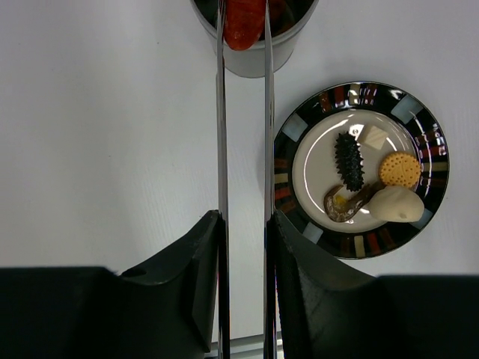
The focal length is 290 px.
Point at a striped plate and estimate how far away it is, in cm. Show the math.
Pixel: (296, 126)
Opposite edges: (361, 82), (361, 257)
Size in pixels = 257 - 82 = 175 px
Real size ≈ 22.0 cm
Depth = focal length * real size / size in pixels = 290 * 22.0 / 175 = 36.5 cm
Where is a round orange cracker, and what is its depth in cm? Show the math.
Pixel: (399, 169)
Opposite edges: (380, 166), (420, 173)
Size in pixels = sqrt((420 - 380)^2 + (173 - 166)^2) = 41 px
Real size ≈ 4.9 cm
Depth = focal length * real size / size in pixels = 290 * 4.9 / 41 = 34.7 cm
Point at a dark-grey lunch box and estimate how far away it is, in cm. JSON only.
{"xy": [254, 64], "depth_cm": 30.1}
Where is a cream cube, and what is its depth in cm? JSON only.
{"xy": [374, 136], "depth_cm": 35.5}
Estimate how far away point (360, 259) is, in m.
0.379
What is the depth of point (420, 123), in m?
0.352
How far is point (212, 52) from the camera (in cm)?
36.8
